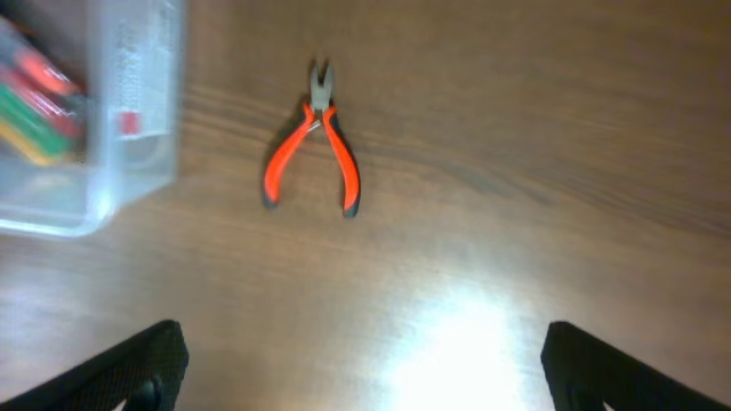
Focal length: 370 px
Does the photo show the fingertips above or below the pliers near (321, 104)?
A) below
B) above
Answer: A
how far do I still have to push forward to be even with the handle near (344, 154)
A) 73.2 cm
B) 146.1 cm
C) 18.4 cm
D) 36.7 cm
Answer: C
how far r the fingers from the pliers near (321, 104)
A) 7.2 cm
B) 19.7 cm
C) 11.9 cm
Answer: B
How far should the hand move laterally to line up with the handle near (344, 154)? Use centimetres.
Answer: 1.4 cm to the left
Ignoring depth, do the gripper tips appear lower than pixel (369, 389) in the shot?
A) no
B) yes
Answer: A
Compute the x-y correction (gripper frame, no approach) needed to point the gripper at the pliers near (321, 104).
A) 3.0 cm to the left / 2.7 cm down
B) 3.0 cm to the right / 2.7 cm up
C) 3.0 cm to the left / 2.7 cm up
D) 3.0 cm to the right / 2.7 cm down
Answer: C
